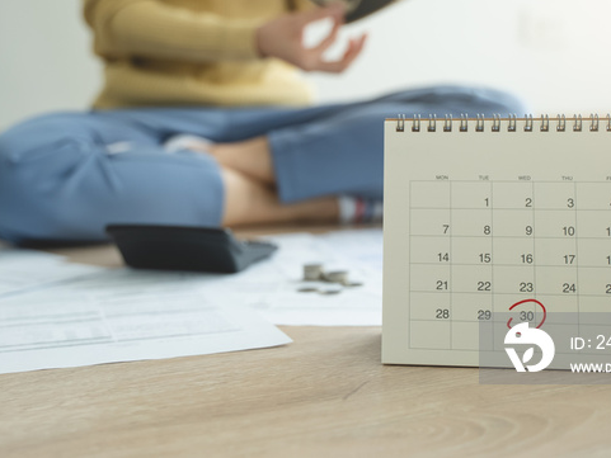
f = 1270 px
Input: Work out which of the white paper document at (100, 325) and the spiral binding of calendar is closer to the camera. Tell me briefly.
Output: The spiral binding of calendar, I think.
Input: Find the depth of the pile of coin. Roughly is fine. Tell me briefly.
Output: Maybe 1.07 meters.
